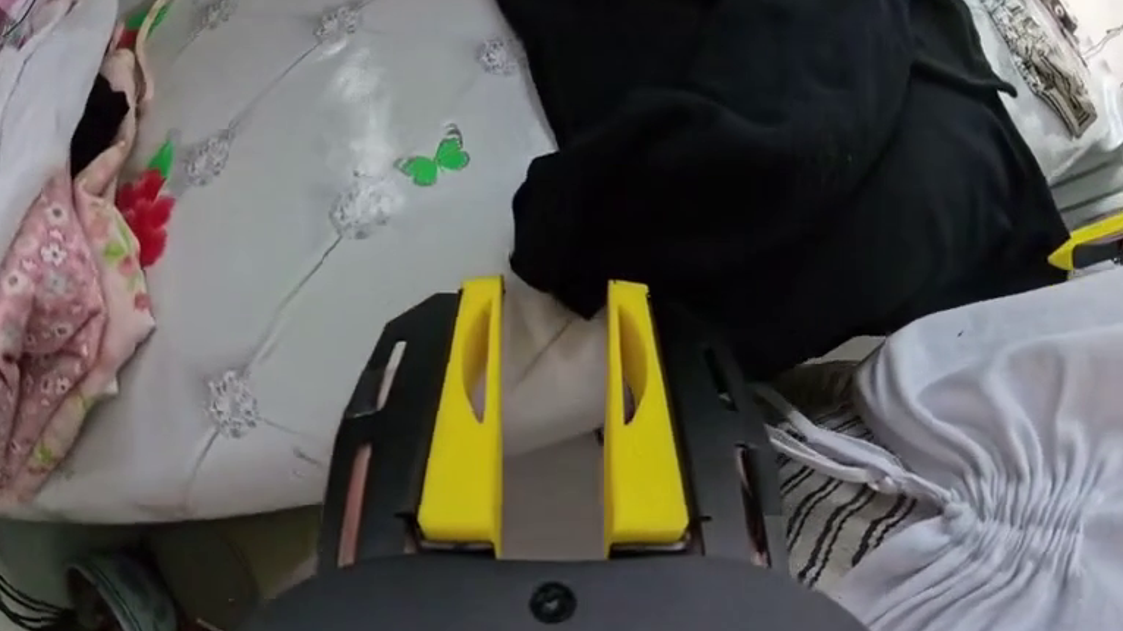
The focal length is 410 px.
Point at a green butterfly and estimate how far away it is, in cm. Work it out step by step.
Location: (452, 154)
Edge pixels: (410, 179), (463, 142)
Apparent size = sqrt((463 - 410)^2 + (179 - 142)^2) = 65 px
Physical size: about 3.3 cm
Depth = focal length * physical size / apparent size = 410 * 3.3 / 65 = 20.8 cm
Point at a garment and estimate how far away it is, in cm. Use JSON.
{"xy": [760, 101], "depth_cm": 20.7}
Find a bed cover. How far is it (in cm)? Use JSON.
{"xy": [339, 33], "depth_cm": 21.1}
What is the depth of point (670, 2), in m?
0.23
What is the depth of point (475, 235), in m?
0.19
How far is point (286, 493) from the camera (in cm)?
17.3
